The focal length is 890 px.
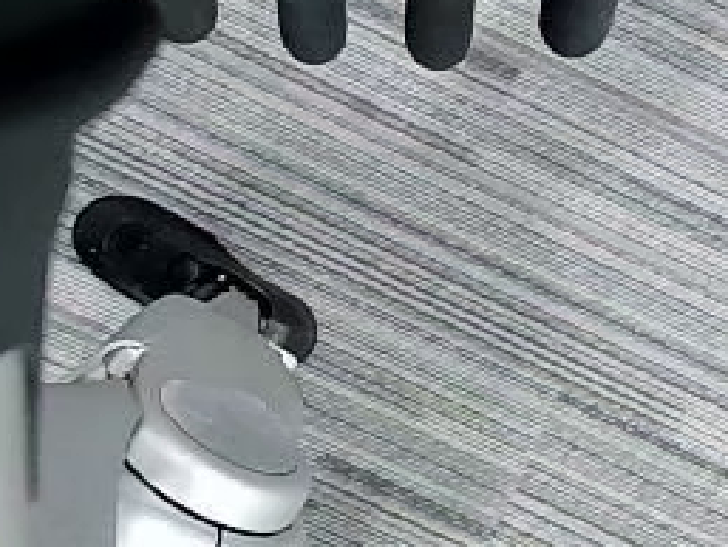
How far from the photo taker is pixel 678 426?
0.643 m

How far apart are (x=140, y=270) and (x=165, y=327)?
0.747 feet

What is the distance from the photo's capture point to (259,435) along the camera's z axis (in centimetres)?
34.3

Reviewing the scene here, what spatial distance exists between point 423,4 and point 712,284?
51.3 centimetres

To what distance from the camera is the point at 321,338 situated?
637 mm

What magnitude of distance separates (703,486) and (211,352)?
1.402ft

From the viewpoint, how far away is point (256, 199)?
24.94 inches

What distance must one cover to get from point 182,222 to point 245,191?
49 millimetres

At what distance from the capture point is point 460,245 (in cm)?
63.4

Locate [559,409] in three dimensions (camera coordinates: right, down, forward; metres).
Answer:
(0.140, 0.097, 0.641)

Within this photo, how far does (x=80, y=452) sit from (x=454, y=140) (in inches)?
15.79

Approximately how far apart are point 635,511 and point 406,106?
33.4 cm

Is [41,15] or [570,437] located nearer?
[41,15]

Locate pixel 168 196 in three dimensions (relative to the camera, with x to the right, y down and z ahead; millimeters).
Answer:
(-138, -54, 634)

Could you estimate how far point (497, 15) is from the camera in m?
0.627

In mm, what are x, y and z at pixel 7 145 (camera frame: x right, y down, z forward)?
(-23, -8, 58)

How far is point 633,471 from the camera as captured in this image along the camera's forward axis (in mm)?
644

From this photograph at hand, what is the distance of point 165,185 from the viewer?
2.081ft

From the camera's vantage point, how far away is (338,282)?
635mm

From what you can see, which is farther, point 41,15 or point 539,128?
point 539,128
